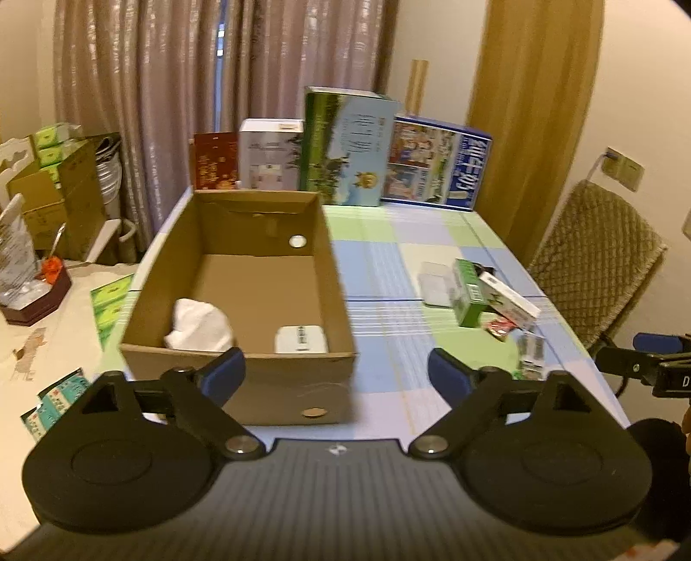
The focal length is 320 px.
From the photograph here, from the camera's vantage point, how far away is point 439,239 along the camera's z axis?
2.335 ft

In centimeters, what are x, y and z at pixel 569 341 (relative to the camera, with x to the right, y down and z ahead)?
(43.5, 12.7, 48.1)

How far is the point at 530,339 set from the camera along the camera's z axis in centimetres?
44.4

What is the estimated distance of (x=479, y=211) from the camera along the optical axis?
98.6 cm

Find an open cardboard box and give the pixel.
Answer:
(332, 276)

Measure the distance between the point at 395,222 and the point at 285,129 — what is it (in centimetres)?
33.1

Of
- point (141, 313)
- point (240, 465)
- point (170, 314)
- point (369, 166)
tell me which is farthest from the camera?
point (369, 166)

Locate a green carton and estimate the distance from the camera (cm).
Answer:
[468,294], 47.8 cm

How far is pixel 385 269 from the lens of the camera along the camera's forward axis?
596 millimetres

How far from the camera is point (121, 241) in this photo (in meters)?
1.36

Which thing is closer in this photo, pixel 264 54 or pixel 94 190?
pixel 94 190

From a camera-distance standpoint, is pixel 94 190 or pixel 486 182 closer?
pixel 486 182

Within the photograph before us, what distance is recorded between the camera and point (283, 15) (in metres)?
1.14

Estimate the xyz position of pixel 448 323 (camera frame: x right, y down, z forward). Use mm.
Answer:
(181, 81, 500)

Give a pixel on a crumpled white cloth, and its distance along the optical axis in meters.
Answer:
(198,326), 0.367 meters

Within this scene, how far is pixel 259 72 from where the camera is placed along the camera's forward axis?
1293mm

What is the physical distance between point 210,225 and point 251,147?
229 mm

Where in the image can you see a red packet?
[499, 326]

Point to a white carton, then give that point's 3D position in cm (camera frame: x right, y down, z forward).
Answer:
[509, 300], at (29.7, 4.5, 49.8)

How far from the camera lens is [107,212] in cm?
127.9

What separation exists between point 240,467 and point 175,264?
0.41 metres

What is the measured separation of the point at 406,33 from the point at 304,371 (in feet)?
4.79

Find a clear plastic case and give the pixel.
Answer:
(436, 285)
